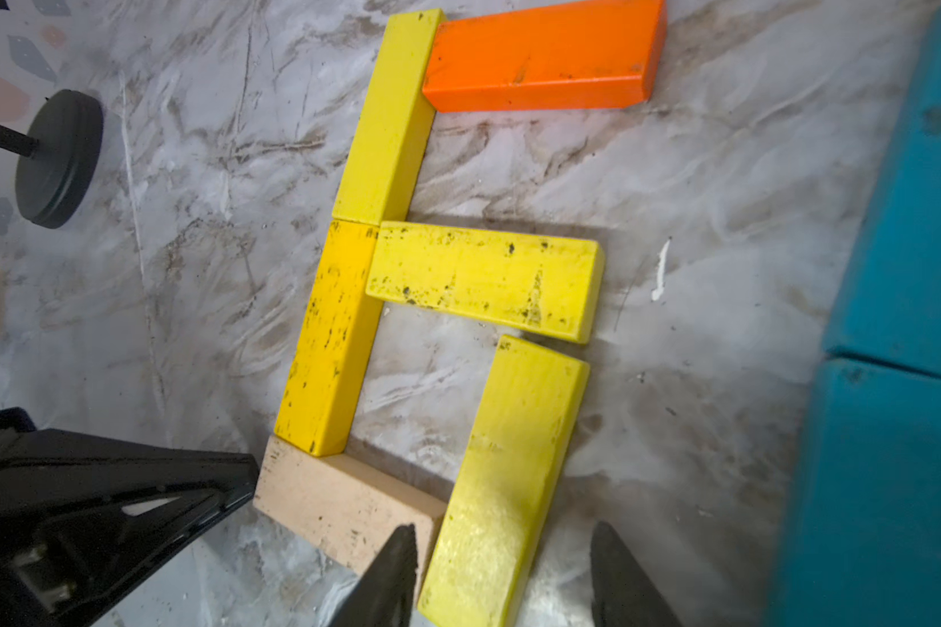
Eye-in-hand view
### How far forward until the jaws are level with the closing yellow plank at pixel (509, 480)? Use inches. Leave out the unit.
1.0

